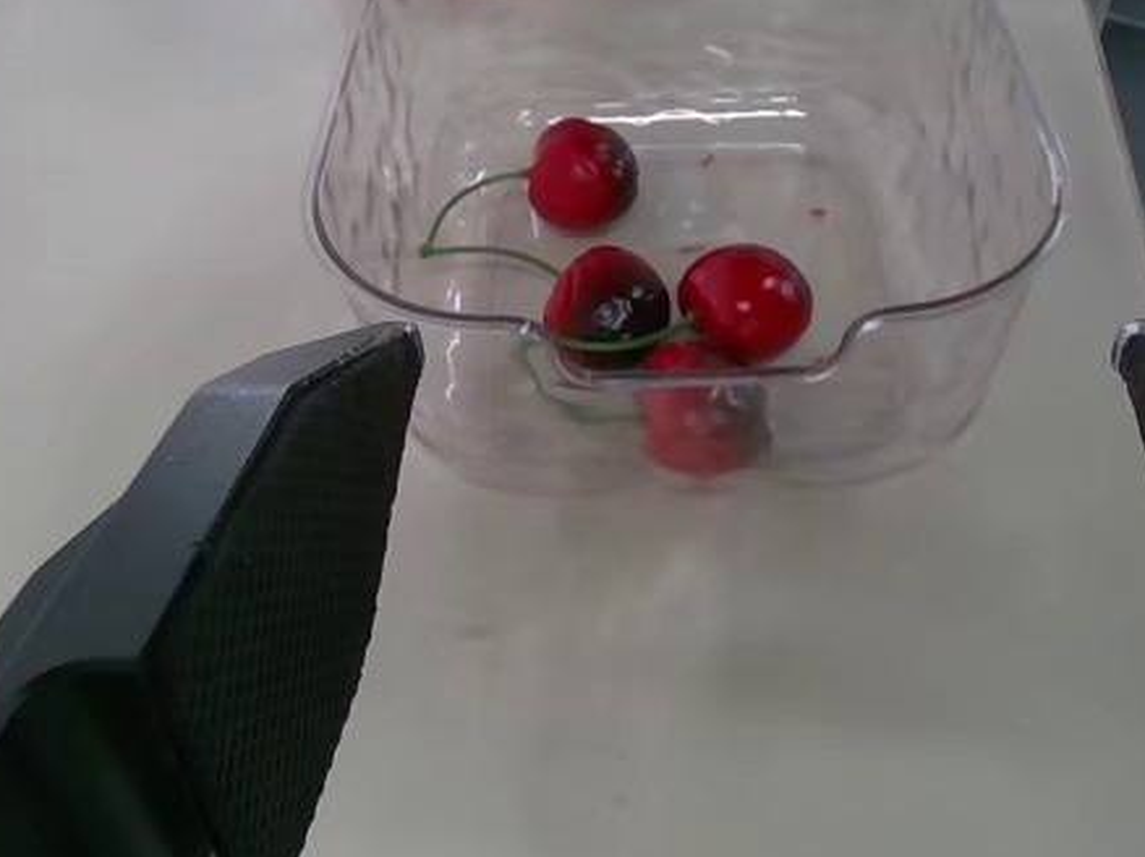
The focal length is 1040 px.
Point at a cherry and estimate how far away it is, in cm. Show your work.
Location: (746, 299)
Edges: (703, 256), (790, 343)
Size in the image = sqrt((790 - 703)^2 + (343 - 256)^2) = 123 px
Physical size ≈ 3.0 cm
Depth = focal length * physical size / size in the image = 1040 * 3.0 / 123 = 25.4 cm
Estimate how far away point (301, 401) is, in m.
0.075
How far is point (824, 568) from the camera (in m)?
0.221
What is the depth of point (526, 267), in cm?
27.9
